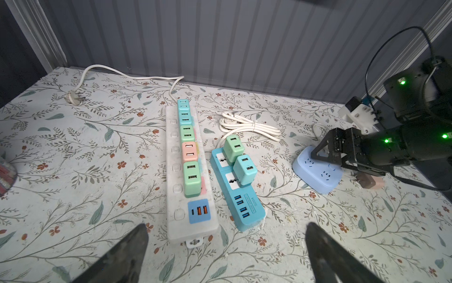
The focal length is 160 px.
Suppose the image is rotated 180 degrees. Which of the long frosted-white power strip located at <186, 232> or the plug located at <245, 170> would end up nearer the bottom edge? the plug
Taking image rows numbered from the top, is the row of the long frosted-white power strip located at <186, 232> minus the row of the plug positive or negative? positive
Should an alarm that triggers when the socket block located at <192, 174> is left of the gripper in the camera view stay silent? no
